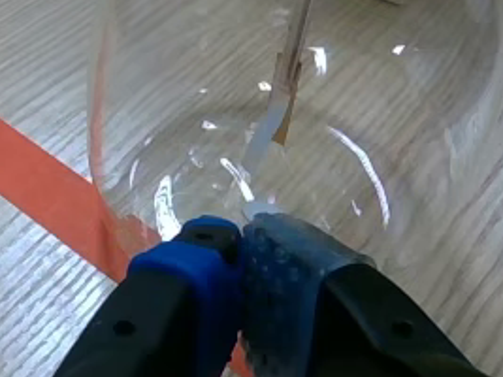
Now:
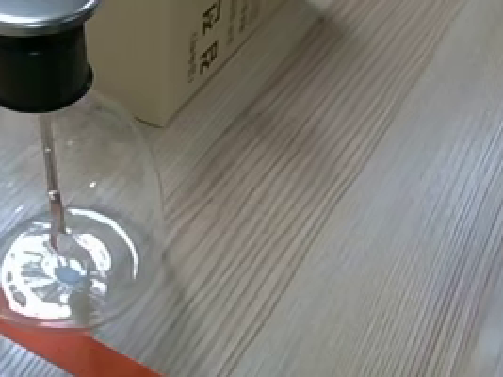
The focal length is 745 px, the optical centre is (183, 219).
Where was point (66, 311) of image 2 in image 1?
hidden
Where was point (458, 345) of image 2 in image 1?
out of view
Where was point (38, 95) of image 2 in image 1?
out of view
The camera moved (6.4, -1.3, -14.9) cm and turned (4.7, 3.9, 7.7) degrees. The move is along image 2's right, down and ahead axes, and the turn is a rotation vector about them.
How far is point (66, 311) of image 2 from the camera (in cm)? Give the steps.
Match in image 1: hidden, so can't triangulate
Depth by eye ≈ 33.0 cm
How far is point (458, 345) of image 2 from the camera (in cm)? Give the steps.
Match in image 1: out of view, so can't triangulate
Depth by eye ≈ 33.8 cm
